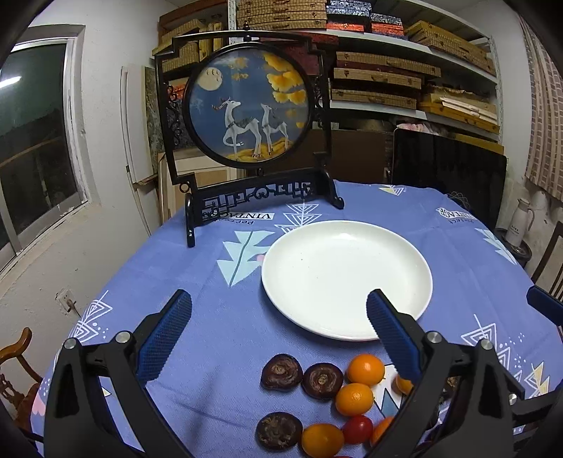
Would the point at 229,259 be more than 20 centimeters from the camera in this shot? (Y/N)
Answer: Y.
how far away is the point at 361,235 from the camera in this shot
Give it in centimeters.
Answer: Roughly 38.4 centimeters from the viewpoint.
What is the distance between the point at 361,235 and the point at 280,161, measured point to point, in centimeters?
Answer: Just about 25.3 centimeters.
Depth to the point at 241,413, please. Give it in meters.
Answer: Roughly 0.154 meters from the viewpoint.
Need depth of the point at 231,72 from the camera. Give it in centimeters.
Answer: I'd say 36.0 centimeters.
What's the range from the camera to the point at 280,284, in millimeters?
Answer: 298 millimeters, roughly.
